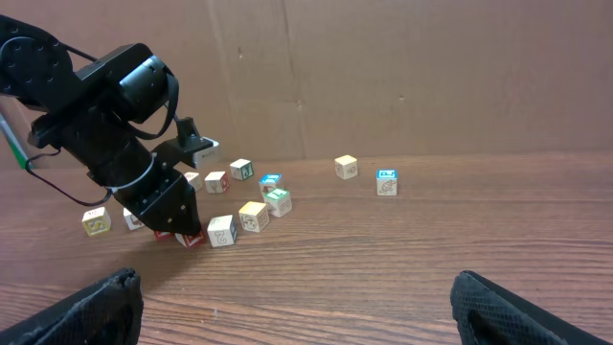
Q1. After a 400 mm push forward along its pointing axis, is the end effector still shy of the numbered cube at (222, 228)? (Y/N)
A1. N

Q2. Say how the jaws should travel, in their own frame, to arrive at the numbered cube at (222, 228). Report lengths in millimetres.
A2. left by 109; down by 168; forward by 269

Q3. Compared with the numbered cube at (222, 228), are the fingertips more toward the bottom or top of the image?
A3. bottom

